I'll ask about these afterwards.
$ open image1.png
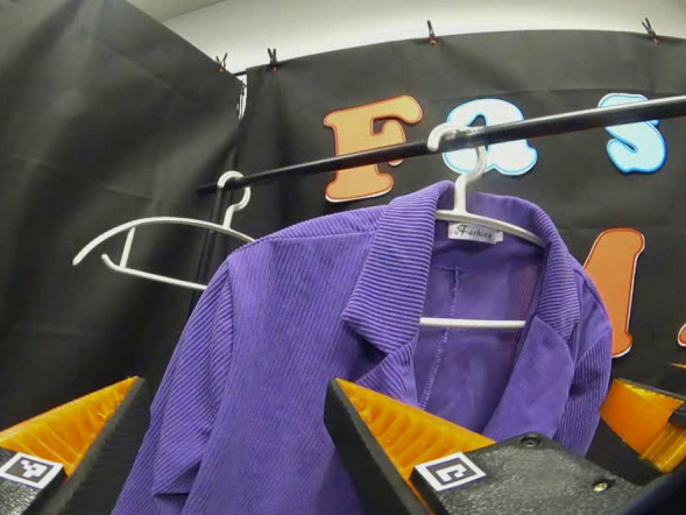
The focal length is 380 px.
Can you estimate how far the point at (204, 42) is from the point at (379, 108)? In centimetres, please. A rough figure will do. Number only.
196
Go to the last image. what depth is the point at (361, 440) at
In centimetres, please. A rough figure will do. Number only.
11
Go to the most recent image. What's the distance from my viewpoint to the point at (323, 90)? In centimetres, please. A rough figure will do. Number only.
109
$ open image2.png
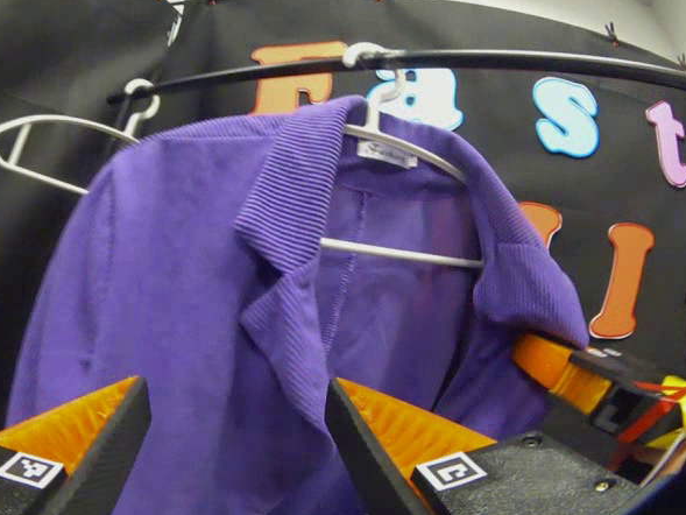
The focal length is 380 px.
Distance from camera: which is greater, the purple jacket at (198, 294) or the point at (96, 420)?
purple jacket at (198, 294)
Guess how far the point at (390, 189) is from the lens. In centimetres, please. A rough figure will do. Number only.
32
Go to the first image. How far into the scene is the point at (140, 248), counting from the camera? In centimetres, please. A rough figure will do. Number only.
79
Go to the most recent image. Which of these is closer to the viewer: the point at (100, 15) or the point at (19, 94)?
point at (19, 94)
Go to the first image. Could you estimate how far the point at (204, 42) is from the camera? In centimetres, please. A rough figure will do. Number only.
210
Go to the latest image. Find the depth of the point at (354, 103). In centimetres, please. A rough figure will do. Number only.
28
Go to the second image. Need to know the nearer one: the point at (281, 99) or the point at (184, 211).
point at (184, 211)
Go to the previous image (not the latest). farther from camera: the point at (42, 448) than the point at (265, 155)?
Nope.
